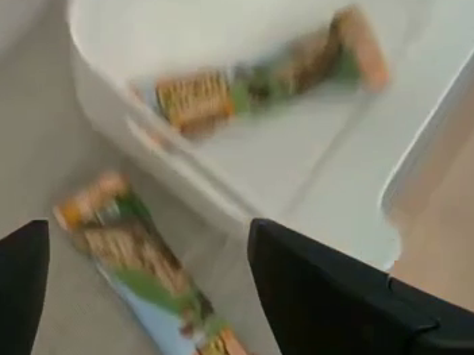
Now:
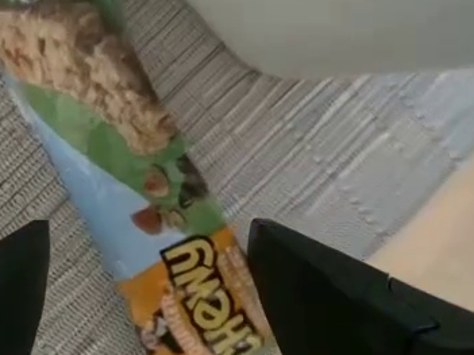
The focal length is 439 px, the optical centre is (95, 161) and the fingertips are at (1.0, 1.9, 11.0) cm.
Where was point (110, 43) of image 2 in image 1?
[150, 238]
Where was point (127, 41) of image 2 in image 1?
[159, 235]
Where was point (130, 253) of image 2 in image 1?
[181, 354]
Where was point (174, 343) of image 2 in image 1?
out of view
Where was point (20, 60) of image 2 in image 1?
[107, 255]
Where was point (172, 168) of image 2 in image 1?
[195, 301]
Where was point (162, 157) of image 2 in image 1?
[189, 296]
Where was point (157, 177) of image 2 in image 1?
[187, 307]
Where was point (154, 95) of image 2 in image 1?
[179, 262]
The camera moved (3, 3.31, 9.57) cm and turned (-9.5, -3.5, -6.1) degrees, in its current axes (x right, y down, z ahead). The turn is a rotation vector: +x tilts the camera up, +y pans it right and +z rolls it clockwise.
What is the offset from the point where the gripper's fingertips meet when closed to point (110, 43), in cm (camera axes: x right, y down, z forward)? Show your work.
Same point in image 1: (150, 238)
Lens distortion: small
With the camera's turn undone = (150, 238) rotated by (9.5, 3.5, 6.1) degrees = (172, 172)
Parallax in y = 172 - 43 = 129 px
Pixels from centre = 172 - 161 = 11 px
Depth = (focal length × move down - pixels from centre × move ahead) / parallax = (439 × 3.31 - 11 × 9.57) / 129 = (1453.09 - 105.27) / 129 = 1347.82 / 129 = 10.4 cm
Right of the camera = (x - centre x) × depth / focal length = (110 - 95) × 10.4 / 439 = 0.4 cm
Down from the camera = (y - centre y) × depth / focal length = (43 - 161) × 10.4 / 439 = -2.8 cm
From the fingertips = (right, down, depth) - fingertips = (0.4, -2.8, 10.4) - (1.0, 1.9, 11.0) = (-0.6, -4.7, -0.6) cm
Between the fingers? no
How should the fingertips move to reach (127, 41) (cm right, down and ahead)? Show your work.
Same point in image 1: (159, 235)
Lens distortion: small
With the camera's turn undone = (159, 235) rotated by (9.5, 3.5, 6.1) degrees = (181, 170)
Parallax in y = 170 - 41 = 129 px
Pixels from centre = 170 - 161 = 9 px
Depth = (focal length × move down - pixels from centre × move ahead) / parallax = (439 × 3.31 - 9 × 9.57) / 129 = (1453.09 - 86.13) / 129 = 1366.96 / 129 = 10.6 cm
Right of the camera = (x - centre x) × depth / focal length = (127 - 95) × 10.6 / 439 = 0.8 cm
Down from the camera = (y - centre y) × depth / focal length = (41 - 161) × 10.6 / 439 = -2.9 cm
From the fingertips = (right, down, depth) - fingertips = (0.8, -2.9, 10.6) - (1.0, 1.9, 11.0) = (-0.2, -4.8, -0.4) cm
Between the fingers? no
